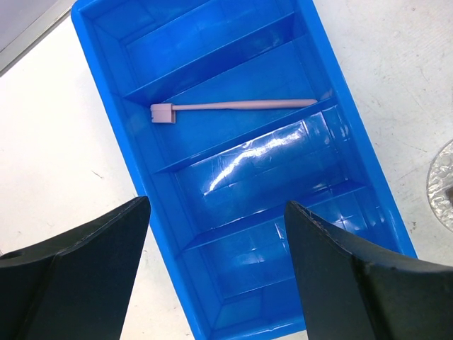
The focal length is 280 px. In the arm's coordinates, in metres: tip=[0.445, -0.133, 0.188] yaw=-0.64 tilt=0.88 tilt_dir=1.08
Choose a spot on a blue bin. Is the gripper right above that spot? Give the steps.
Blue bin: pixel (219, 173)
Where the gripper would land: (250, 186)
Offset right in the image: about -0.034 m
Offset up in the image: about 0.014 m
Image right, in the arm's axes = (cos(yaw), sin(yaw)) = (cos(-0.64), sin(-0.64)) = (0.802, -0.597)
Image up, in the arm's axes = (-sin(yaw), cos(yaw)) = (0.597, 0.802)
Move = offset right * image right + offset up * image up = -0.034 * (0.802, -0.597) + 0.014 * (0.597, 0.802) = (-0.019, 0.032) m
Target = tip + move = (0.445, -0.133) + (-0.019, 0.032) = (0.426, -0.101) m
Length of the move = sqrt((-0.019)^2 + 0.032^2) = 0.037 m
Lined up (within 0.02 m)? 0.037 >= 0.02, so no
